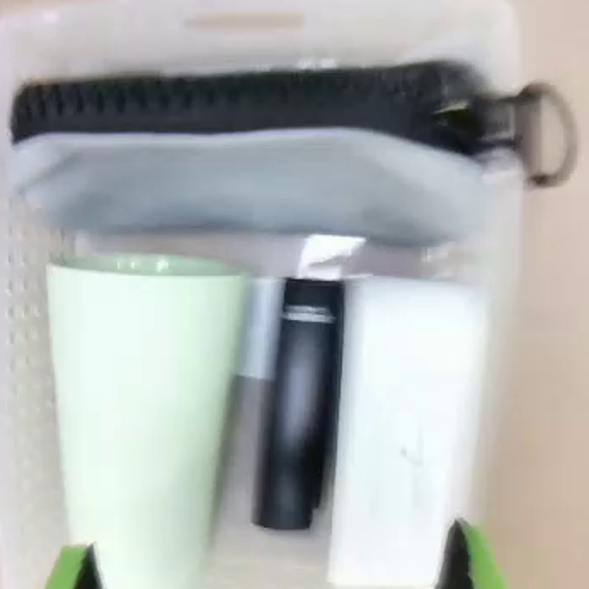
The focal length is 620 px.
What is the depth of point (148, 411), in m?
0.245
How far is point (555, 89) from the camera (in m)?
0.259
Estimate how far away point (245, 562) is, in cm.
33.1
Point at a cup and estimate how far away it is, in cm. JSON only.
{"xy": [145, 327], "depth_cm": 23.2}
